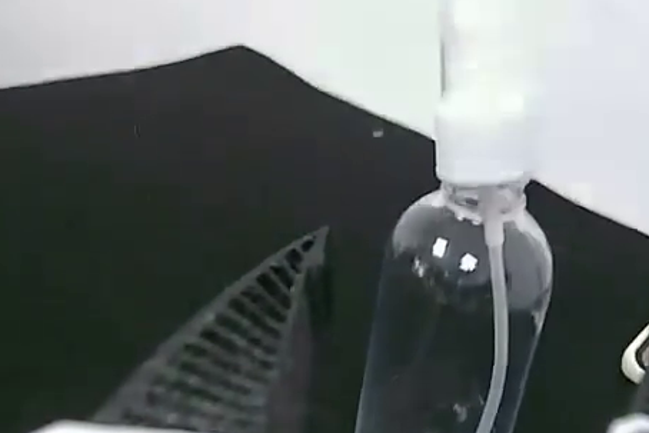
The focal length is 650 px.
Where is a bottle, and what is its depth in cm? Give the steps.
Position in the image: (463, 290)
Edges: (398, 224), (549, 249)
Span in the image = sqrt((549 - 398)^2 + (249 - 224)^2) = 153 px
Real span: about 3.8 cm
Depth = focal length * real span / span in the image = 650 * 3.8 / 153 = 16.1 cm
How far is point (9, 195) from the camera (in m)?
0.29
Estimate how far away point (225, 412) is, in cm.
8.6
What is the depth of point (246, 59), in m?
0.51
